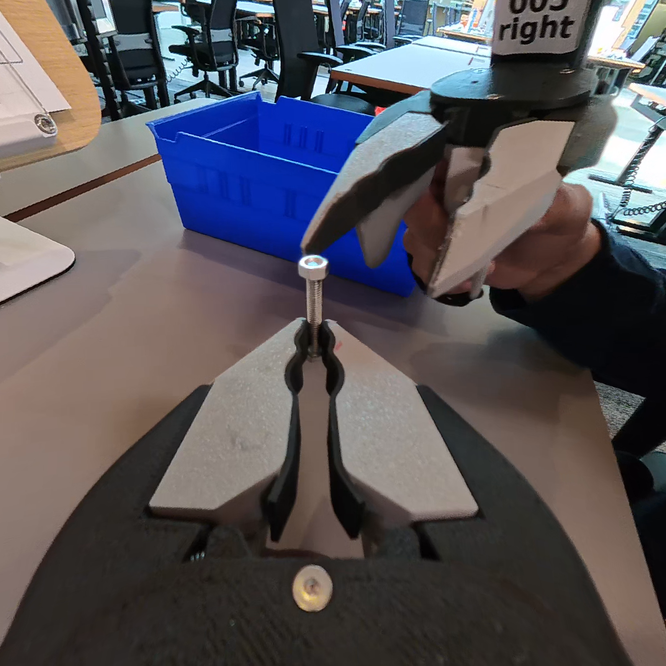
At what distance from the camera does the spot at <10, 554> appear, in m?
0.148 m.
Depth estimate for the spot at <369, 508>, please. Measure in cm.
I'd estimate 6.6 cm.
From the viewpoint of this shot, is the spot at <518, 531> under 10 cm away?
yes
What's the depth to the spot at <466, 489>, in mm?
The camera is 68 mm from the spot at <466, 489>.
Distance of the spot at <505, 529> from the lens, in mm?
61 mm, roughly.
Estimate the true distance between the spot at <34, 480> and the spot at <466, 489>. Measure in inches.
The distance is about 8.8 in.
